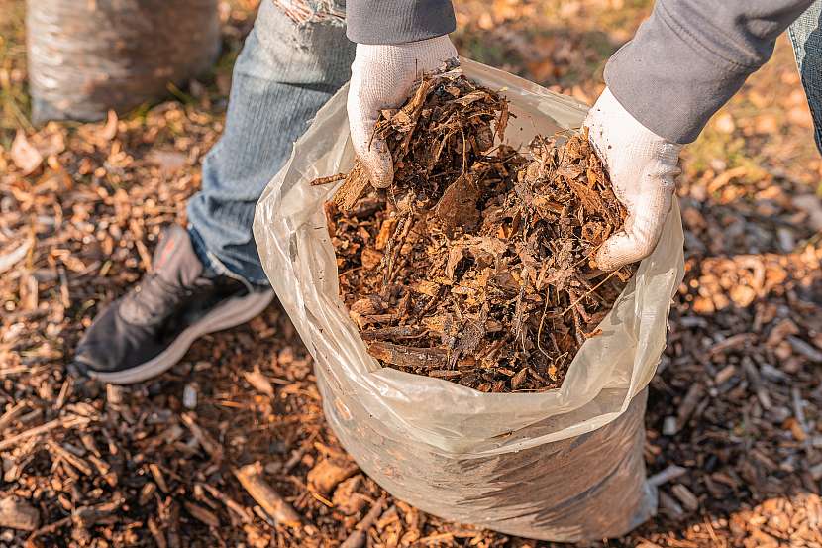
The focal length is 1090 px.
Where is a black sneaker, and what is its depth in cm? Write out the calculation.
Pixel: (165, 314)
Opposite edges: (78, 368), (227, 276)
Size in pixels = √((227 - 78)² + (368 - 276)²) = 175 px
Physical size ≈ 22.8 cm
Distance from the camera = focal length × physical size / size in pixels = 1090 × 22.8 / 175 = 142.0 cm
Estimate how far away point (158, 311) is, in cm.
142.8
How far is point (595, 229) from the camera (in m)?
1.10
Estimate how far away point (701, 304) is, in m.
1.55
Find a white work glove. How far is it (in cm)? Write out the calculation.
Pixel: (633, 178)
Opposite edges: (607, 89), (641, 258)
Size in pixels = √((641 - 607)² + (258 - 89)²) = 172 px
Physical size ≈ 16.8 cm
Distance from the camera = focal length × physical size / size in pixels = 1090 × 16.8 / 172 = 106.5 cm
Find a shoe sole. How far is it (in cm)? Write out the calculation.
Pixel: (189, 335)
Opposite edges: (102, 381), (272, 291)
Size in pixels = √((272 - 102)² + (381 - 291)²) = 192 px
Physical size ≈ 25.8 cm
Distance from the camera = focal length × physical size / size in pixels = 1090 × 25.8 / 192 = 146.5 cm
